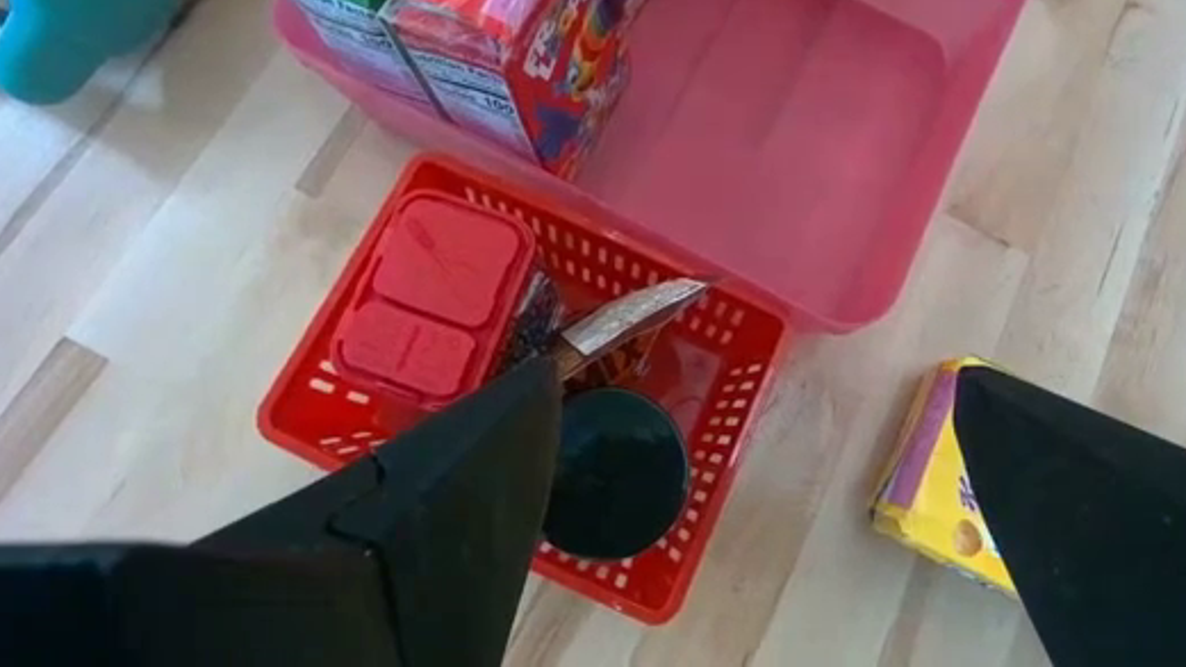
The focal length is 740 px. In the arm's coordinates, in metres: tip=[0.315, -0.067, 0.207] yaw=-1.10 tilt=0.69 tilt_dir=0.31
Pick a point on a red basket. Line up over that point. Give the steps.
Red basket: pixel (319, 413)
Where the gripper would land: (688, 447)
Gap right in the picture ≈ -0.118 m
Gap up in the picture ≈ 0.016 m
Picture right, in the arm's axes = (cos(yaw), sin(yaw)) = (cos(-1.10), sin(-1.10)) = (0.454, -0.891)
Picture up, in the arm's axes = (-sin(yaw), cos(yaw)) = (0.891, 0.454)
Move = gap right * picture right + gap up * picture up = -0.118 * (0.454, -0.891) + 0.016 * (0.891, 0.454) = (-0.039, 0.112) m
New position = tip + move = (0.315, -0.067) + (-0.039, 0.112) = (0.276, 0.045) m
Length of the move = sqrt((-0.039)^2 + 0.112^2) = 0.119 m
Lined up before the move (within 0.02 m)? 0.119 >= 0.02, so no
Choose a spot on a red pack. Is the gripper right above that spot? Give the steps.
Red pack: pixel (501, 10)
Where the gripper would land: (688, 447)
Gap right in the picture ≈ -0.056 m
Gap up in the picture ≈ 0.118 m
Picture right, in the arm's axes = (cos(yaw), sin(yaw)) = (cos(-1.10), sin(-1.10)) = (0.454, -0.891)
Picture up, in the arm's axes = (-sin(yaw), cos(yaw)) = (0.891, 0.454)
Move = gap right * picture right + gap up * picture up = -0.056 * (0.454, -0.891) + 0.118 * (0.891, 0.454) = (0.080, 0.103) m
New position = tip + move = (0.315, -0.067) + (0.080, 0.103) = (0.395, 0.036) m
Length of the move = sqrt(0.080^2 + 0.103^2) = 0.130 m
Lined up (within 0.02 m)? 0.130 >= 0.02, so no
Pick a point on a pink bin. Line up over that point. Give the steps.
Pink bin: pixel (820, 30)
Where the gripper would land: (688, 447)
Gap right in the picture ≈ 0.076 m
Gap up in the picture ≈ 0.207 m
Picture right, in the arm's axes = (cos(yaw), sin(yaw)) = (cos(-1.10), sin(-1.10)) = (0.454, -0.891)
Picture up, in the arm's axes = (-sin(yaw), cos(yaw)) = (0.891, 0.454)
Move = gap right * picture right + gap up * picture up = 0.076 * (0.454, -0.891) + 0.207 * (0.891, 0.454) = (0.219, 0.026) m
New position = tip + move = (0.315, -0.067) + (0.219, 0.026) = (0.534, -0.041) m
Length of the move = sqrt(0.219^2 + 0.026^2) = 0.221 m
Lined up before the move (within 0.02 m)? 0.221 >= 0.02, so no
